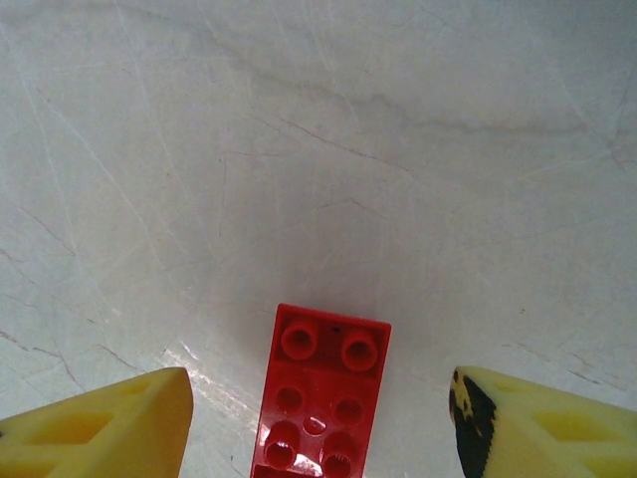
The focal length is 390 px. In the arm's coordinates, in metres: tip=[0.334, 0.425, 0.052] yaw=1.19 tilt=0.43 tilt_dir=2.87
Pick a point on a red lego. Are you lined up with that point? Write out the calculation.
Red lego: pixel (325, 363)
Going straight down, the gripper lands at: (322, 367)
Offset right in the image ≈ 0.001 m
Offset up in the image ≈ 0.000 m
Image right, in the arm's axes = (cos(yaw), sin(yaw)) = (cos(1.19), sin(1.19)) = (0.372, 0.928)
Image up, in the arm's axes = (-sin(yaw), cos(yaw)) = (-0.928, 0.372)
Move = offset right · image right + offset up · image up = 0.001 · (0.372, 0.928) + 0.000 · (-0.928, 0.372) = (0.000, 0.001) m
Goal = tip + move = (0.334, 0.425) + (0.000, 0.001) = (0.334, 0.426) m
Length of the move = √(0.000² + 0.001²) = 0.001 m
Lined up (within 0.02 m)? 0.001 < 0.02, so yes
